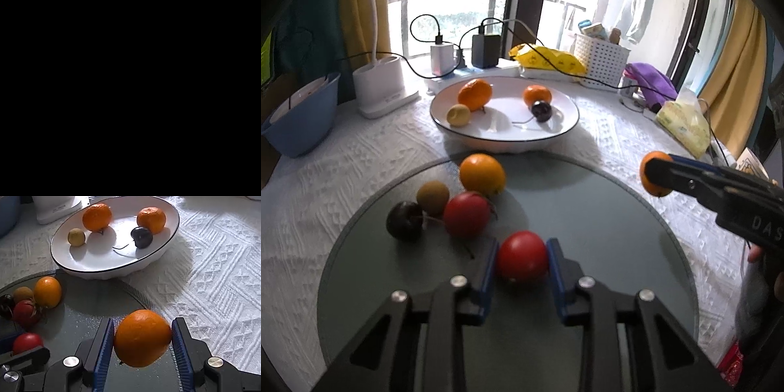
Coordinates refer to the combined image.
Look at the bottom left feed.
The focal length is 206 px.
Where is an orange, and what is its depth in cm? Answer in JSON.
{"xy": [142, 343], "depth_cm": 10.9}
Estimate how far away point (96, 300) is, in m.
0.21
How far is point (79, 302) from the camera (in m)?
0.22
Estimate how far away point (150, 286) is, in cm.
21.8
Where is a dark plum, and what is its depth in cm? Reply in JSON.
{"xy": [142, 237], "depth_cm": 24.2}
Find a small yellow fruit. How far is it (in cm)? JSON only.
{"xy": [77, 236], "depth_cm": 27.5}
